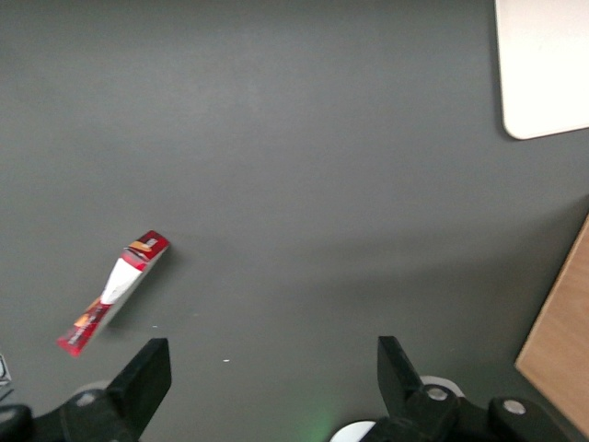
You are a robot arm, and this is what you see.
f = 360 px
Question: Distance, the tray at pixel x=542, y=63 to the red cookie box at pixel x=113, y=293?
Answer: 761 mm.

Question: Which is farther away in this picture, the red cookie box at pixel x=113, y=293 or the point at x=296, y=381?
Answer: The point at x=296, y=381.

Question: What distance separates the tray at pixel x=542, y=63 from the camera?
Answer: 561 mm.

Question: Work out how far the point at x=545, y=87 is from the camera's viewpoint.
Answer: 568 mm.

Question: Check whether the distance from the camera to the point at x=220, y=246 exceeds 1100 mm. Reply YES or NO.
Answer: NO.

Question: does the point at x=141, y=154 sit further than 1000 mm away from the lens
Reply YES or NO.
Answer: NO.

